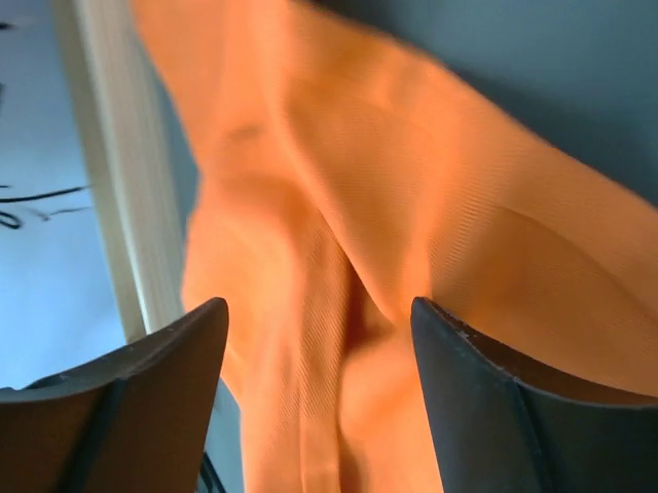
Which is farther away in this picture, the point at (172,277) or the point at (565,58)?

The point at (172,277) is deeper.

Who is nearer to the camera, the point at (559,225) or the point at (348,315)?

The point at (559,225), it seems.

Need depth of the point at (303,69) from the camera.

6.0 inches or so.

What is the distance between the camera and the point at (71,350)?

The point at (71,350) sits about 31.5 inches away.

